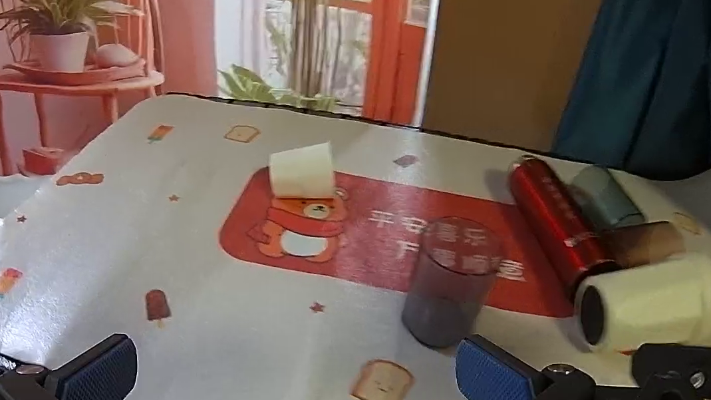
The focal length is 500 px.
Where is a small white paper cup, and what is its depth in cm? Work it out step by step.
Pixel: (302, 169)
Edge pixels: (269, 177), (333, 170)
Size in pixels = sqrt((333 - 269)^2 + (177 - 170)^2) = 64 px
True size ≈ 6.9 cm
Depth = focal length * true size / size in pixels = 500 * 6.9 / 64 = 53.9 cm
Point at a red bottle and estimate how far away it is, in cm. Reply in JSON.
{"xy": [557, 219], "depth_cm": 46.3}
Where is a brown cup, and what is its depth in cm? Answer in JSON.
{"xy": [644, 241], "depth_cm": 42.8}
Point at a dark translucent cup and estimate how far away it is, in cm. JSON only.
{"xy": [449, 286], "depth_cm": 35.8}
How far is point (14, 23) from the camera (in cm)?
84.9
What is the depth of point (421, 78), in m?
0.882
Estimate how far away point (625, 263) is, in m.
0.406
